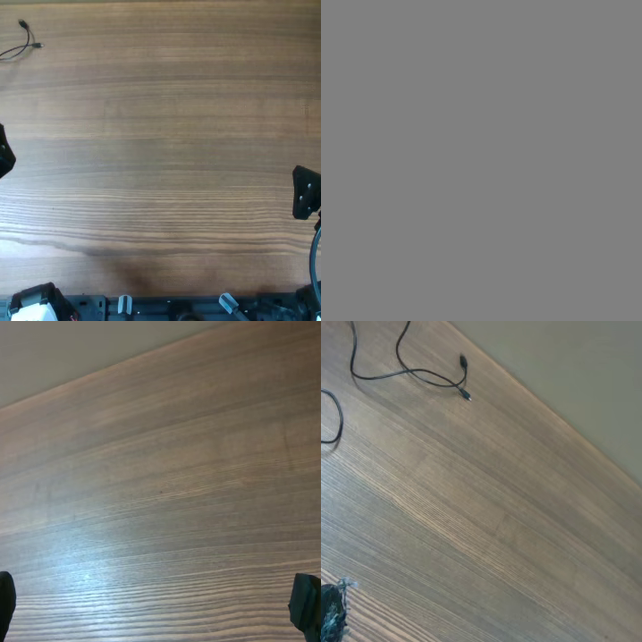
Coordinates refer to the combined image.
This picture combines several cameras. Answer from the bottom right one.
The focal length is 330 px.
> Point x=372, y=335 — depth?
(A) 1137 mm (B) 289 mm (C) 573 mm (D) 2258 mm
C
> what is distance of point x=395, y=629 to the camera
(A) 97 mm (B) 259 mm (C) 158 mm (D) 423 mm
D
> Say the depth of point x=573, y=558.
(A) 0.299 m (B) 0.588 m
B
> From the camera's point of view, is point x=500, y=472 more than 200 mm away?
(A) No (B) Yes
B
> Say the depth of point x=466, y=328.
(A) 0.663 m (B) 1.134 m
A
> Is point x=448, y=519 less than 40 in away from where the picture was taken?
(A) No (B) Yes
B
